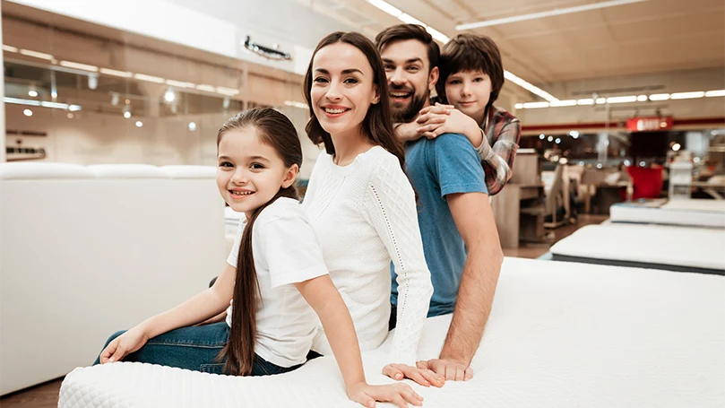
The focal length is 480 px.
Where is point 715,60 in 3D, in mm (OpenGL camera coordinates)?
(8007, 3252, -10836)

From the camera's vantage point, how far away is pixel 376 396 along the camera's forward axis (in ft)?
2.53

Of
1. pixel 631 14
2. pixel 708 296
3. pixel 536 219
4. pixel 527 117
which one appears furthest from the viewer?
pixel 527 117

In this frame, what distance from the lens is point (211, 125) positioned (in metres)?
7.70

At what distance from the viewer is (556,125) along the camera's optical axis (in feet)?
45.2

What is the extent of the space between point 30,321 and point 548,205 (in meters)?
7.20

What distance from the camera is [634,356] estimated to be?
108cm

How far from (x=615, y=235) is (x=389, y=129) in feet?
8.60

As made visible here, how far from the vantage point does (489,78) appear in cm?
159

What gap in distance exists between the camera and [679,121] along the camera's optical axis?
40.8 ft

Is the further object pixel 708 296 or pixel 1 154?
pixel 1 154

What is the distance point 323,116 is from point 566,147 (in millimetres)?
14139

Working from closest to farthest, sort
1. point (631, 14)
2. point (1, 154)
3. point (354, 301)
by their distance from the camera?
point (354, 301) < point (1, 154) < point (631, 14)

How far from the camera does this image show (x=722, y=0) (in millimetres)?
6957

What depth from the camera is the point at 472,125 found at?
4.23 ft

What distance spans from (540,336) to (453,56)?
0.92 m

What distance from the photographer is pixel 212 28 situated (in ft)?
23.2

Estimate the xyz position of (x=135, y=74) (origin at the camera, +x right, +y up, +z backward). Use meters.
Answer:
(-3.00, 1.71, -6.33)

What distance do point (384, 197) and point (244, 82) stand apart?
7.51 meters

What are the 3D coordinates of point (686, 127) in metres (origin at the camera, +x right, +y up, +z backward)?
(8.40, 1.98, -12.41)

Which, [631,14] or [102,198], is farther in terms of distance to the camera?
[631,14]

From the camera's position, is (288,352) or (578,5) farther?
(578,5)

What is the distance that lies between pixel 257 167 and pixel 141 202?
56.6 inches
